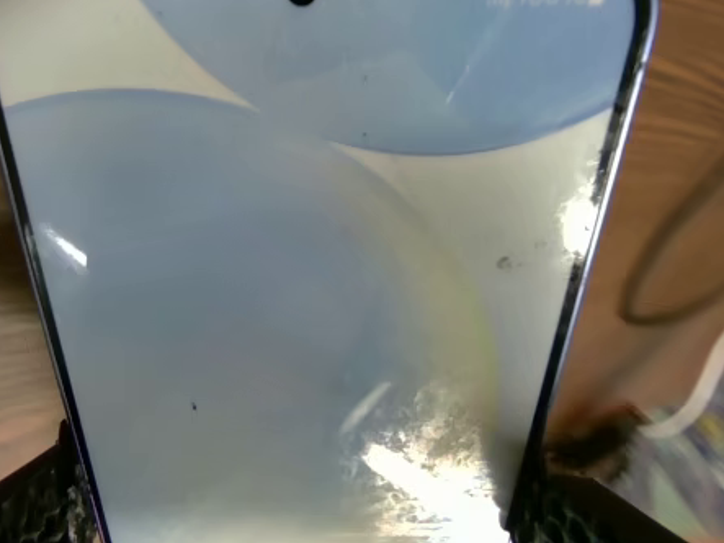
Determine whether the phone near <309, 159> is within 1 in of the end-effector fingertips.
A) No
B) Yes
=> A
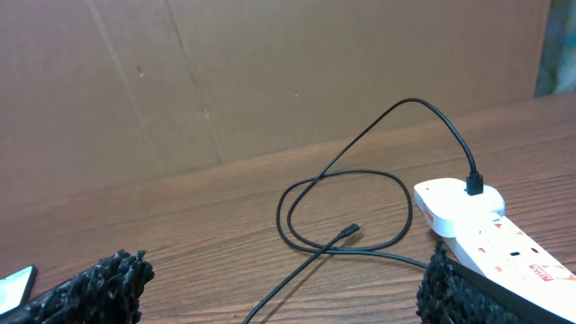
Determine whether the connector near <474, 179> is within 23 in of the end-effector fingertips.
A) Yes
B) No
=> A
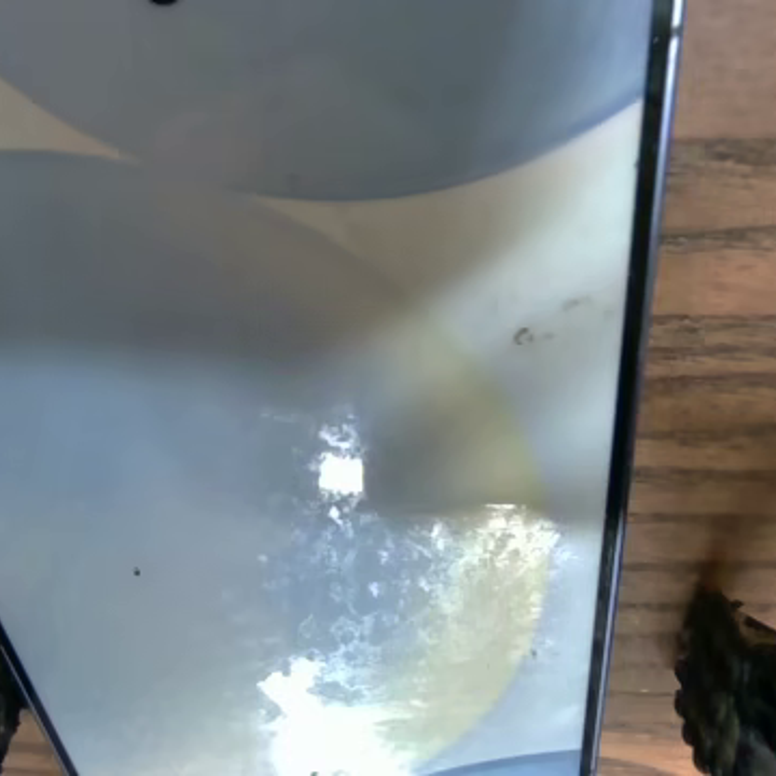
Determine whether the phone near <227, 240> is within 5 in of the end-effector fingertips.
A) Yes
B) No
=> A
